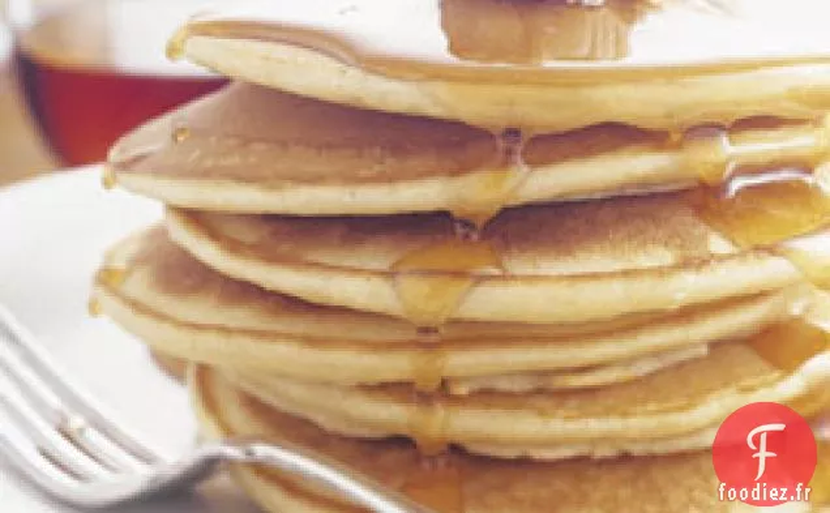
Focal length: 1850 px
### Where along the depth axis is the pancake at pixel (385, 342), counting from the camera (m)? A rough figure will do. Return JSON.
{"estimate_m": 0.28}

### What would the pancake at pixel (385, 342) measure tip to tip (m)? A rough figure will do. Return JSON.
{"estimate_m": 0.11}

